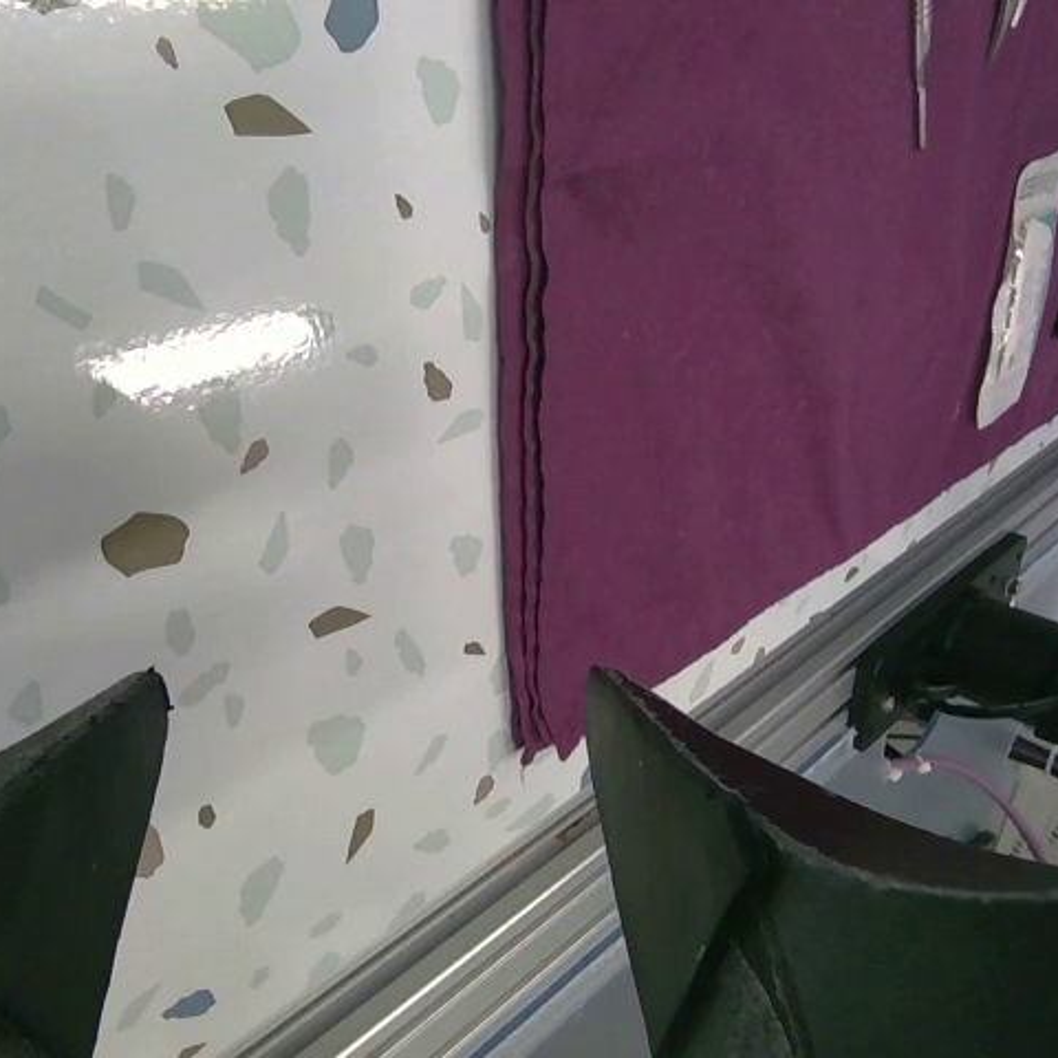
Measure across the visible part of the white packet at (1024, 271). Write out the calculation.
Physical span ≈ 13.2 cm
Edges: (986, 425), (1055, 152)
Apparent span = √((1055 - 986)² + (425 - 152)²) = 282 px
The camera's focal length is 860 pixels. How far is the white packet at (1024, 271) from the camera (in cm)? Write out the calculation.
Depth = focal length · physical span / apparent span = 860 · 13.2 / 282 = 40.3 cm
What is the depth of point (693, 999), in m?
0.094
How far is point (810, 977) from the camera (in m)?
0.067
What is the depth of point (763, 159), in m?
0.262
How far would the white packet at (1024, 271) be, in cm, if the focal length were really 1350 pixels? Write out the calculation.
Depth = focal length · physical span / apparent span = 1350 · 13.2 / 282 = 63.2 cm
